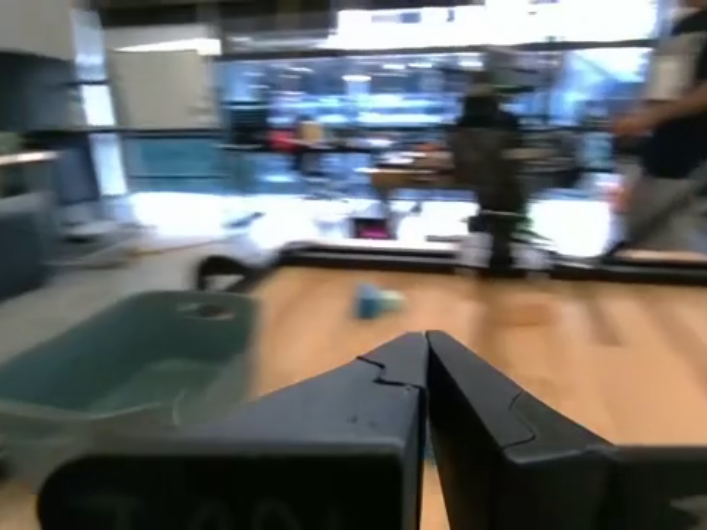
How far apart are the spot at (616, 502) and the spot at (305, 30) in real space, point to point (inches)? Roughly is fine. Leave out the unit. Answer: 182
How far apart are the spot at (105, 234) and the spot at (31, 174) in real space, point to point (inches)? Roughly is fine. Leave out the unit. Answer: 29
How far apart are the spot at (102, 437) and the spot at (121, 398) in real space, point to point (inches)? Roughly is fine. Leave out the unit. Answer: 6
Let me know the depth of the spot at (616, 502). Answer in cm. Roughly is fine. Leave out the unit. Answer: 3
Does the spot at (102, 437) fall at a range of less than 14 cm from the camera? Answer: nope
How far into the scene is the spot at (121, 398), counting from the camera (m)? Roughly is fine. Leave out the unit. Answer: 0.44
